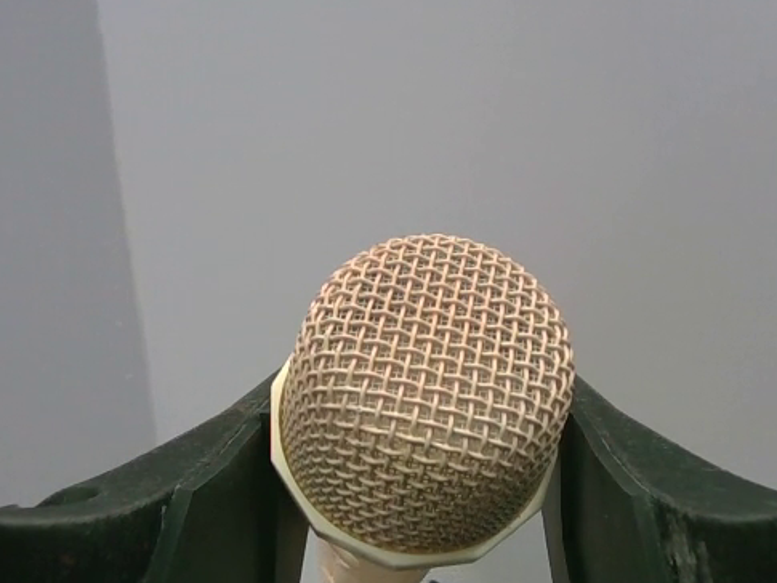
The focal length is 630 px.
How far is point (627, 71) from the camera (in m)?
0.227
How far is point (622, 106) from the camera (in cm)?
23.0
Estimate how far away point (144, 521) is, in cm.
6.4
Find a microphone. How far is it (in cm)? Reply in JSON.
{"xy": [422, 393], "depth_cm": 9.8}
